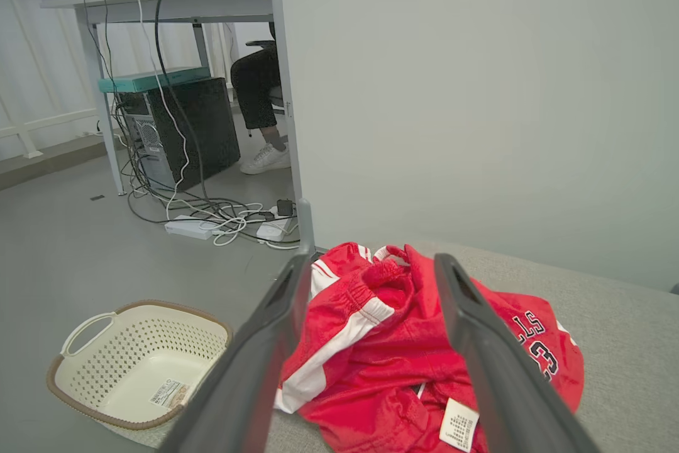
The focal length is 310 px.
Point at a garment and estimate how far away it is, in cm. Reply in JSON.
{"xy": [254, 70], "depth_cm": 160.5}
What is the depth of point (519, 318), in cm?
28.3
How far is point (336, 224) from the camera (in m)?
0.910
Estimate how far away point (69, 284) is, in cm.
92.4
